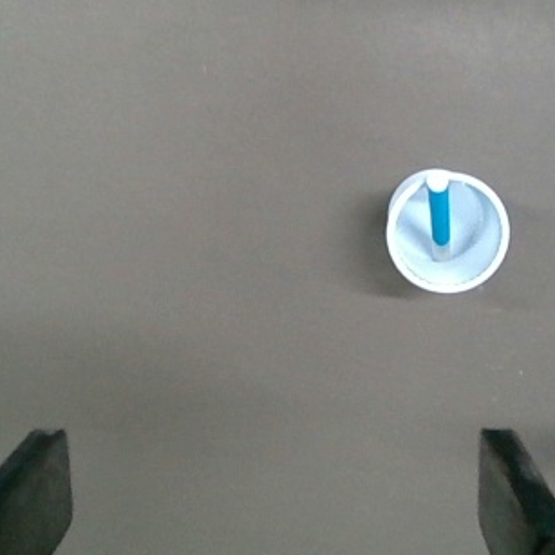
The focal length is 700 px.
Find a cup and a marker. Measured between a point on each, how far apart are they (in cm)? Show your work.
Cup: at (474, 248), depth ≈ 57.8 cm
Marker: at (442, 214), depth ≈ 56.2 cm
Gap in the image plane ≈ 4.1 cm
Depth gap = 57.8 - 56.2 = 1.6 cm
Straight-line distance = √(gap in the image plane² + depth gap²) = √(4.1² + 1.6²) = 4.4 cm
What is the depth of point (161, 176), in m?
0.622
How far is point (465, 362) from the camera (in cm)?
62.5
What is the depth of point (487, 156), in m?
0.606
